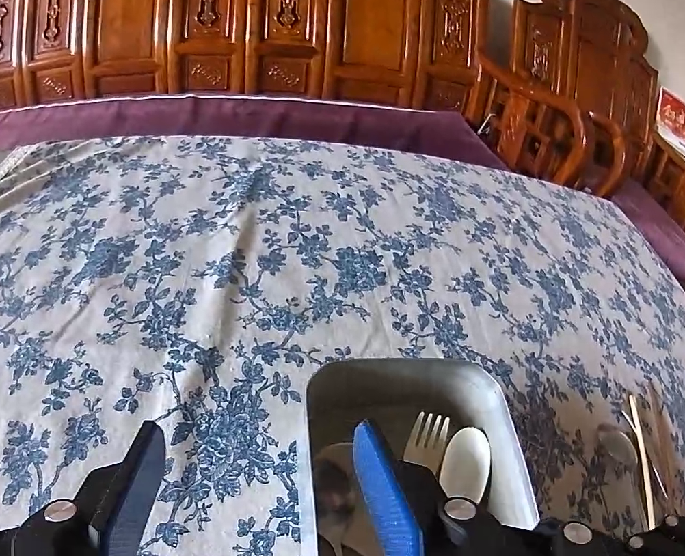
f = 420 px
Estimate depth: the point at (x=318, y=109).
Approximately 101.5cm.
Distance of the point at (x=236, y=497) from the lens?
Its depth is about 20.7cm.
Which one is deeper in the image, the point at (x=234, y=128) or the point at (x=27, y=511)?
The point at (x=234, y=128), I'd say.
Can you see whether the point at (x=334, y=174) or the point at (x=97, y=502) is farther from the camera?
Probably the point at (x=334, y=174).
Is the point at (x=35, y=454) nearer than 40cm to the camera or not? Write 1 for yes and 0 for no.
1
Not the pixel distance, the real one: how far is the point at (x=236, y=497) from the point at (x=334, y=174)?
It's about 40.0cm.
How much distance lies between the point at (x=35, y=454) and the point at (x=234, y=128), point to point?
Just about 79.9cm.
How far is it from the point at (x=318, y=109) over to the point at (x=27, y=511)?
Around 103.1cm.
